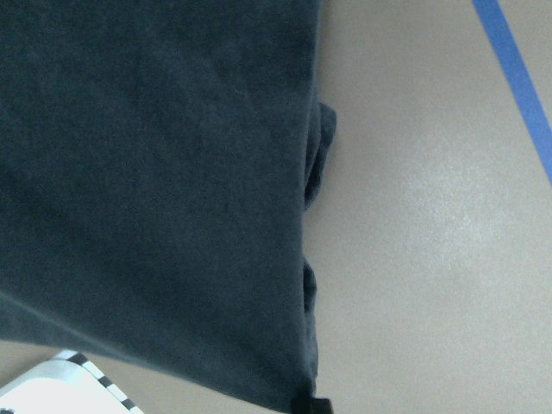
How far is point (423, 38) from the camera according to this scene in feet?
0.59

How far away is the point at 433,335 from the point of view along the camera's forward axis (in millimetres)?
228

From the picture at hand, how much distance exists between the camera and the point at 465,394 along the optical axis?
0.797 ft

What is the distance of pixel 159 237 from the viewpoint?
0.18m

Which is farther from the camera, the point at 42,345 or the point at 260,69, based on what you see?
the point at 42,345

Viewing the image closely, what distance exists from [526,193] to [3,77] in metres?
0.26

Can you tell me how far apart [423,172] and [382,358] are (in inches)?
4.39

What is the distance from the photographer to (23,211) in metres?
0.18

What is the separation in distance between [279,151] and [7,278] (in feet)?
0.45

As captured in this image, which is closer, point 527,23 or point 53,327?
point 527,23

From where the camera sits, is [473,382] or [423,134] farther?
[473,382]

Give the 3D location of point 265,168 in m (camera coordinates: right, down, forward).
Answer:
(-0.005, -0.017, 0.183)

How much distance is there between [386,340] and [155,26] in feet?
0.66

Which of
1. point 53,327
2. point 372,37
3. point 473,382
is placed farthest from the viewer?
point 473,382

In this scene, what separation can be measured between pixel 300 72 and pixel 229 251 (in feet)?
0.29

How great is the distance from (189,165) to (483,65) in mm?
144

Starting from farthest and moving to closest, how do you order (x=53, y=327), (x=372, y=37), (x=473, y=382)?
(x=473, y=382)
(x=53, y=327)
(x=372, y=37)

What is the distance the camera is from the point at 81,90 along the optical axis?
180 millimetres

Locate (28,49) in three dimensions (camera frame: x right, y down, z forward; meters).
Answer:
(-0.111, -0.069, 0.176)

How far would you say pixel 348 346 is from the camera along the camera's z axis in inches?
9.01

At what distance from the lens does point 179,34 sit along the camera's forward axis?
6.98 inches

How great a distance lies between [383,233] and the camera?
207 mm

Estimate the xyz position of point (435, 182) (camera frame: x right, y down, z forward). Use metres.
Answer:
(0.080, -0.012, 0.200)
